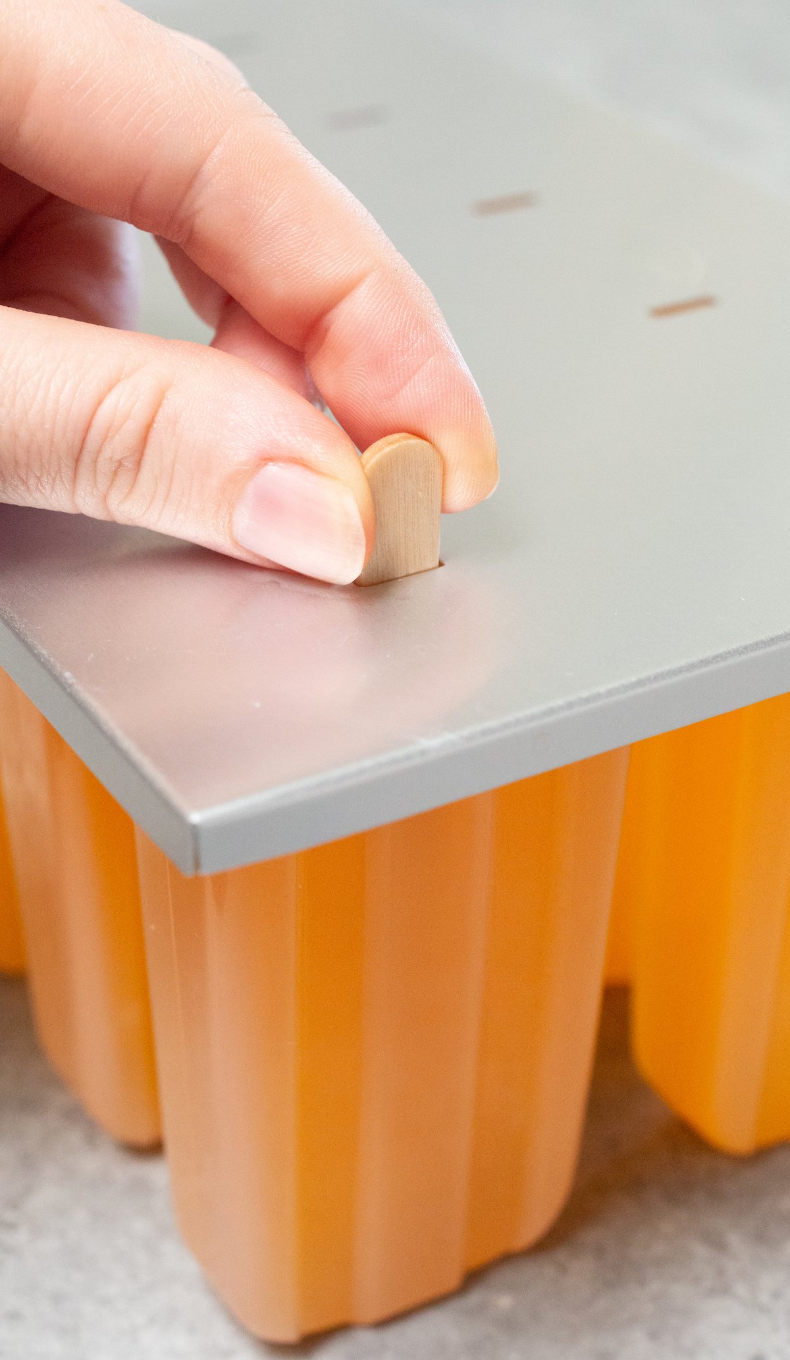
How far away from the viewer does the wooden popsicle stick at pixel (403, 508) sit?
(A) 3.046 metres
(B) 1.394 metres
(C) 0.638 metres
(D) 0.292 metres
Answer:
(D) 0.292 metres
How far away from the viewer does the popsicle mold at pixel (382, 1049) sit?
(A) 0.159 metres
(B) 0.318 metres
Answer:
(B) 0.318 metres
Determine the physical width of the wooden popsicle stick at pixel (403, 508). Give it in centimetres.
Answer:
0.9 centimetres
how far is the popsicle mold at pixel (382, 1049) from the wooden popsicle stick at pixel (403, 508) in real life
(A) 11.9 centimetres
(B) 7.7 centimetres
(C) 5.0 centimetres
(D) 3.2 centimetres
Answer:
(B) 7.7 centimetres
